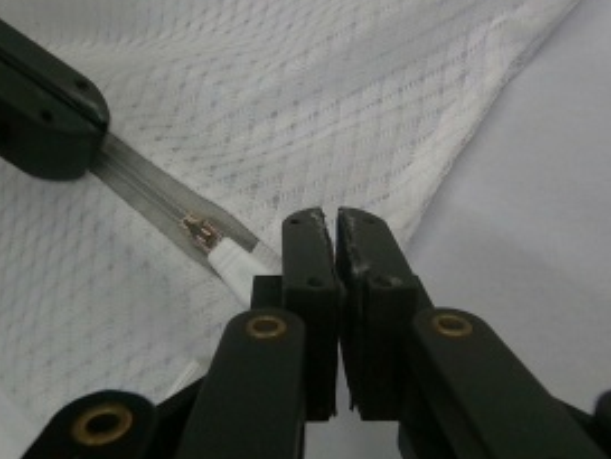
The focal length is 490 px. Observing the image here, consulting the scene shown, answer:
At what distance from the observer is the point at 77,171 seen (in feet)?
0.43

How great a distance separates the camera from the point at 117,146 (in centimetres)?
17.0

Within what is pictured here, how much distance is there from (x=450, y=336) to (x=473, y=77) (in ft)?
0.36

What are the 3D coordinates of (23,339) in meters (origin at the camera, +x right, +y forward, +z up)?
(-0.092, 0.157, -0.036)

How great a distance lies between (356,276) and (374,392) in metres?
0.02

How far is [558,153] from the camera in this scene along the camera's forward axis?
13.7cm

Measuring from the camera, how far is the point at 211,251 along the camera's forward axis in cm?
13.5

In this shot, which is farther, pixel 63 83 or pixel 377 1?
pixel 377 1

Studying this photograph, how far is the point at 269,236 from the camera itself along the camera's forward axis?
14.0 cm

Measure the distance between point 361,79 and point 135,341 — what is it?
10.9 cm

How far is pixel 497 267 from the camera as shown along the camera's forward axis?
12.9 cm

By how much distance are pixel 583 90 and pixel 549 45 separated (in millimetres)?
19

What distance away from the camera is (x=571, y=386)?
0.373 ft

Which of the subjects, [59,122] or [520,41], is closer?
[59,122]

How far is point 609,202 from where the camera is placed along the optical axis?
128 mm

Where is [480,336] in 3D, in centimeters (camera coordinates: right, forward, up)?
(2.4, 6.7, -1.5)

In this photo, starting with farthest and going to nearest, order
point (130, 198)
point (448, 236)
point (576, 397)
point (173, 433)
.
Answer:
point (130, 198), point (448, 236), point (576, 397), point (173, 433)

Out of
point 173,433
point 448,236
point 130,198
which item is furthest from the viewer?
point 130,198

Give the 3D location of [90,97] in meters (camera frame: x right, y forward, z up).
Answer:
(-0.057, 0.128, 0.035)

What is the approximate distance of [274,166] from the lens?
15.8 centimetres

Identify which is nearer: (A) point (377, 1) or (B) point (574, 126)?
(B) point (574, 126)

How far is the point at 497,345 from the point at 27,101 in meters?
0.12

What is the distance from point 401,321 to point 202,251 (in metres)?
0.08
